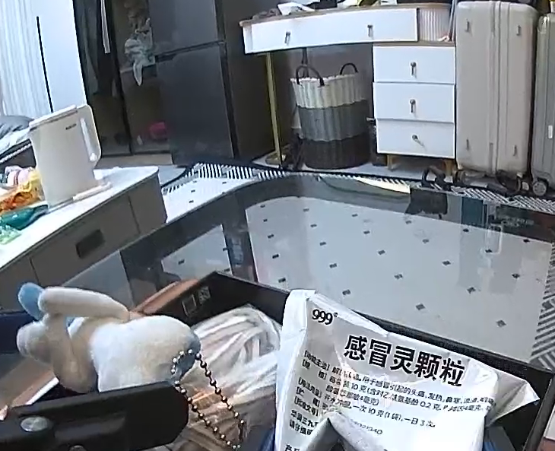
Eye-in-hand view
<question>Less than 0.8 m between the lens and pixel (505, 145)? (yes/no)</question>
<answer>no</answer>
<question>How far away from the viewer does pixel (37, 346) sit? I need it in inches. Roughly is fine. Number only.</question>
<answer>6</answer>
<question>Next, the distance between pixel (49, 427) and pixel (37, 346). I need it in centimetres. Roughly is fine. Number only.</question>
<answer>7</answer>
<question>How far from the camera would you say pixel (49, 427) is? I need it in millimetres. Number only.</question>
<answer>95</answer>
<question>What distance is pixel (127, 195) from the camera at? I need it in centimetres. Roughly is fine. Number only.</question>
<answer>110</answer>
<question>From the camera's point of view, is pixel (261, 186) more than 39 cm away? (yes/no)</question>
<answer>yes</answer>
